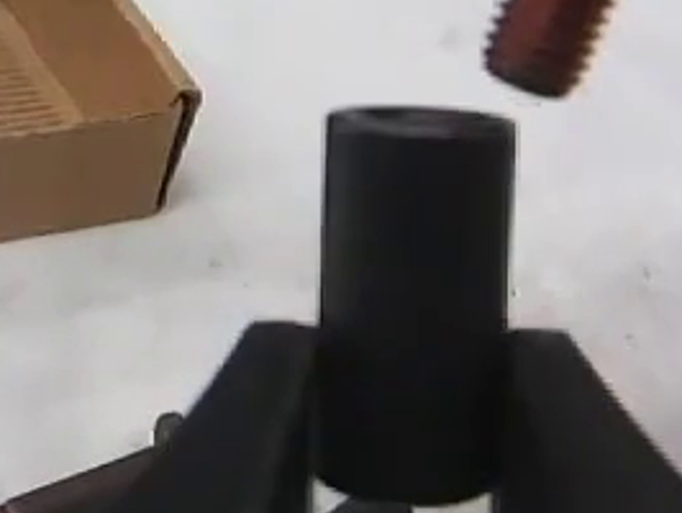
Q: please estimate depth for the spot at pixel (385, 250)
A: 11.3 cm
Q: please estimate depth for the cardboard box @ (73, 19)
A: 37.9 cm
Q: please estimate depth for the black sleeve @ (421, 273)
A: 11.3 cm
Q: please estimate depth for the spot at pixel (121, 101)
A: 35.9 cm
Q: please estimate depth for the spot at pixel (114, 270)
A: 33.4 cm
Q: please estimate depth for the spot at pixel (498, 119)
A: 12.0 cm
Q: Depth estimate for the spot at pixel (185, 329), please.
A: 32.3 cm
